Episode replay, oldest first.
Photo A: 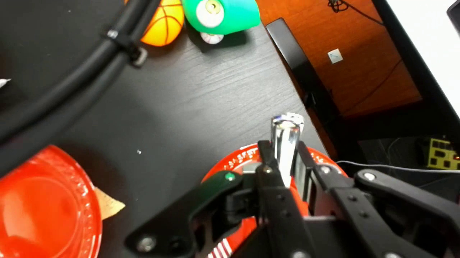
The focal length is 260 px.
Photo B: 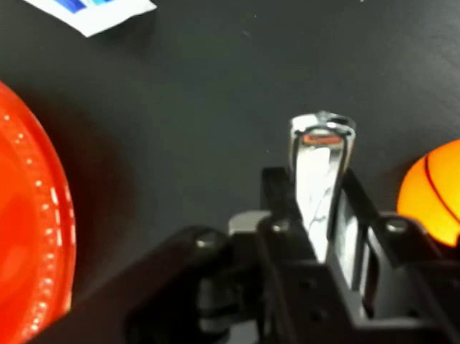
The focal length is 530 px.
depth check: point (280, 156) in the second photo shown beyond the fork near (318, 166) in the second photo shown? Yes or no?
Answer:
yes
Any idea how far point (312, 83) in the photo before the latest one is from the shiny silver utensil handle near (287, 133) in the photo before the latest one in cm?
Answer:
97.7
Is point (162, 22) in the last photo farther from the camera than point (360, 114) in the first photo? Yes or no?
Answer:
no
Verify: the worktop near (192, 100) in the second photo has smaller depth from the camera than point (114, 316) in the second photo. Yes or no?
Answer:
no
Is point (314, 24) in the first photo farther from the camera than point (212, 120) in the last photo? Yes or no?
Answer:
yes
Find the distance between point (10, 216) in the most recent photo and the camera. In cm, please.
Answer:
28.2
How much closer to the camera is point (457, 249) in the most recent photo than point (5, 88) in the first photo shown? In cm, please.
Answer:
17.0
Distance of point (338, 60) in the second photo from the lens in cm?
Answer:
25.2
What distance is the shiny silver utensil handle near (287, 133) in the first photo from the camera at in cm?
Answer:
15.1
